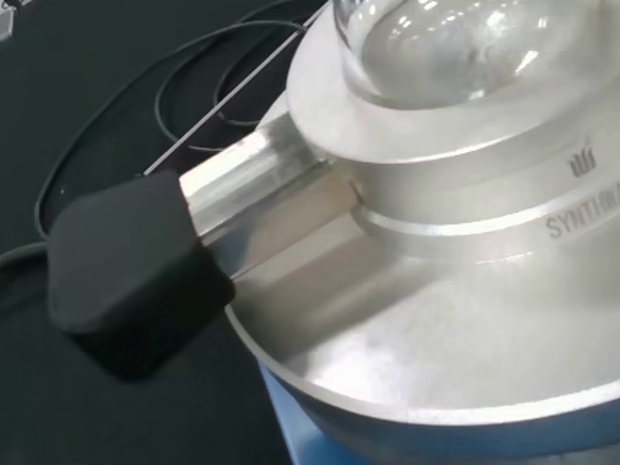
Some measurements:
how about the point at (435, 0), is it farther than 10 cm from the camera
yes
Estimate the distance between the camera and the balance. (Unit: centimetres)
not found
Give me the range from the camera to the black handle knob. (Unit: centimetres)
16.4 cm
delta depth the point at (358, 228) vs the point at (484, 139)? (Unit: centimetres)
3.7 cm
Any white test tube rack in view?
no
